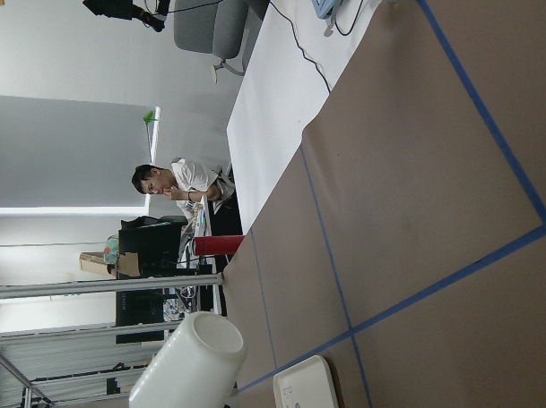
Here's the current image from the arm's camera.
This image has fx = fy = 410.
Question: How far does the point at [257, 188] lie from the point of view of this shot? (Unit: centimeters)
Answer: 141.8

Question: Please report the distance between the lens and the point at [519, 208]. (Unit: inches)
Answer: 15.9

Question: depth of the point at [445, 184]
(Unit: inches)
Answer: 19.5

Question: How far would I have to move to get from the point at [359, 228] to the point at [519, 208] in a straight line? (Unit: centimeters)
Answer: 28.2

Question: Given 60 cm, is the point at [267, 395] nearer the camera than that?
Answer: no

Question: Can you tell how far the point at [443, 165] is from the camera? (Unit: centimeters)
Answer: 49.7

